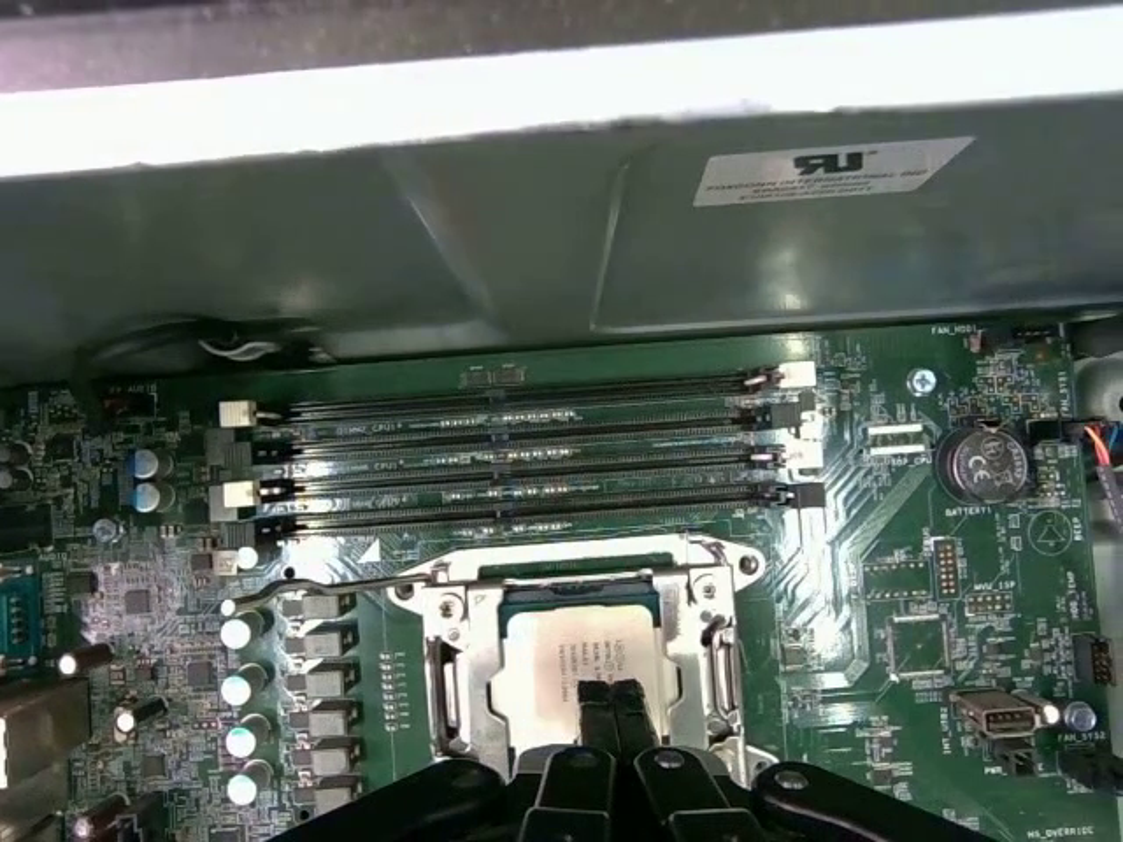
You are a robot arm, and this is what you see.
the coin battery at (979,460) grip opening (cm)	2.4
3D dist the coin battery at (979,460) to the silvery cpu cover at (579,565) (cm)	11.1
